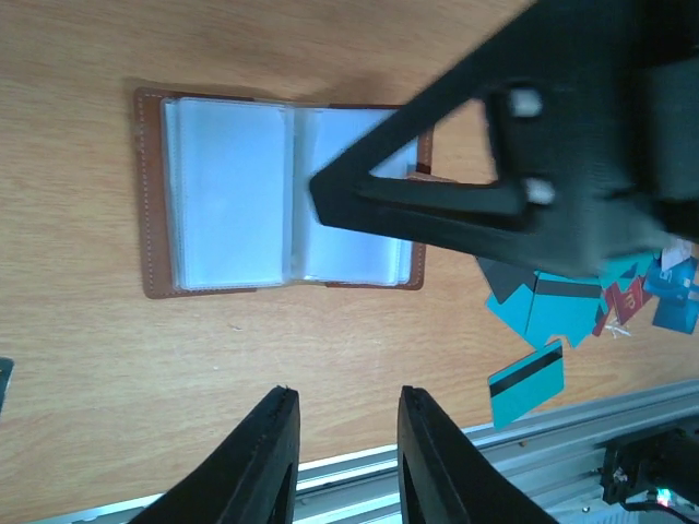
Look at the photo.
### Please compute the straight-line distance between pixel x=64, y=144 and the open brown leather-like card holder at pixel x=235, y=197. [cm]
7.9 cm

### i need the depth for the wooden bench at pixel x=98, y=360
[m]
0.217 m

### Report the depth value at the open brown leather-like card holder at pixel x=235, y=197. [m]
0.219 m

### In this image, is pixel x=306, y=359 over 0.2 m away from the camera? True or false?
true

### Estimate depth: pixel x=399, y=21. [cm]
25.4 cm

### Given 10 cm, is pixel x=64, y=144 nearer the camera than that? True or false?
false

